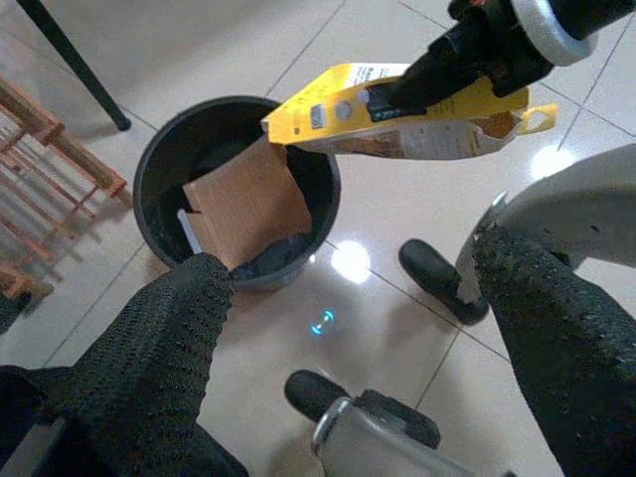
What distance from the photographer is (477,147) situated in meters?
0.286

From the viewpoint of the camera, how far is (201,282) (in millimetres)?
86

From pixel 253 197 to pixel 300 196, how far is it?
2.66 inches

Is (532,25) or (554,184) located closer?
(532,25)

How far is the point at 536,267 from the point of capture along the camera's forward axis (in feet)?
0.265

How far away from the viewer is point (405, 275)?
69.0 centimetres

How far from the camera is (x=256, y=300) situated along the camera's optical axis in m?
0.669

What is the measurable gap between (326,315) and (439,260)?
21.4 centimetres

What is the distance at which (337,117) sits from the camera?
0.302 meters

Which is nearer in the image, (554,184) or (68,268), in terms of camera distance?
(554,184)

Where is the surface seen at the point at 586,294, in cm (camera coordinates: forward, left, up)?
(7.1, -4.7, -0.9)

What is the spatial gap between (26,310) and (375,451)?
0.640 meters

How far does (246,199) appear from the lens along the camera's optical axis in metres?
0.585

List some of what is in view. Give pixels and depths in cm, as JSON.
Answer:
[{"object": "box", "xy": [397, 123], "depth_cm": 28.6}]

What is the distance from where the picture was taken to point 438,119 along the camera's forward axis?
10.88 inches

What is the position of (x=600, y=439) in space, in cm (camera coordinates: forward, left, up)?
(6.1, -4.2, -3.0)

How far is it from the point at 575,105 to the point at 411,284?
480 millimetres

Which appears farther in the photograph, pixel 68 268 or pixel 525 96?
pixel 68 268
